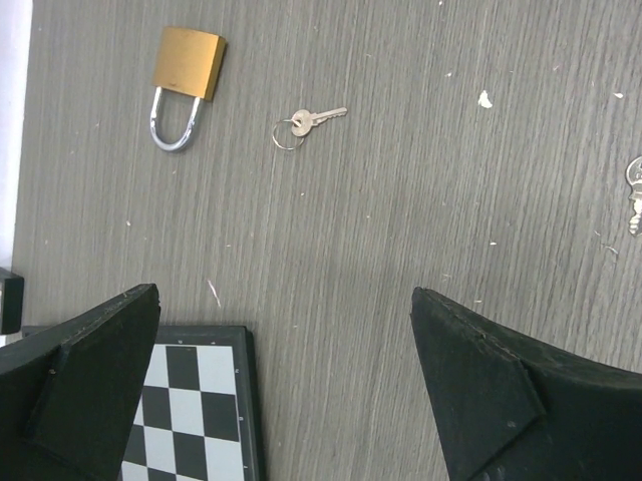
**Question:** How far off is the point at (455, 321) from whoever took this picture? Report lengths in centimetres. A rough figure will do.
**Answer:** About 11 cm

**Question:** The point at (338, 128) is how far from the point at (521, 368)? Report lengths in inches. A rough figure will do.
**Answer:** About 10 in

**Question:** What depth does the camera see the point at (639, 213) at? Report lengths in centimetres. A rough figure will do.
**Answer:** About 22 cm

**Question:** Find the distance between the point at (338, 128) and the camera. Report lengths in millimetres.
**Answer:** About 301 mm

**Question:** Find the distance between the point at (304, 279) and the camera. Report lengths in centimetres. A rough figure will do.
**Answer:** About 31 cm

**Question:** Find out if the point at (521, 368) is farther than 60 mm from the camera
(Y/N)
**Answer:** Y

